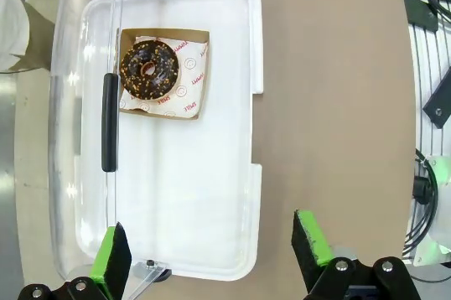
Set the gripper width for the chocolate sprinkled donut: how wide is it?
Approx. 9.0 centimetres.

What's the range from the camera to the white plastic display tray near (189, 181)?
Approx. 45.4 centimetres.

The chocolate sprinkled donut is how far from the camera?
Approx. 44.4 centimetres.

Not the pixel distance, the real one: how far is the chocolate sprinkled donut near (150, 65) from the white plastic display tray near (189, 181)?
Approx. 18.3 centimetres.

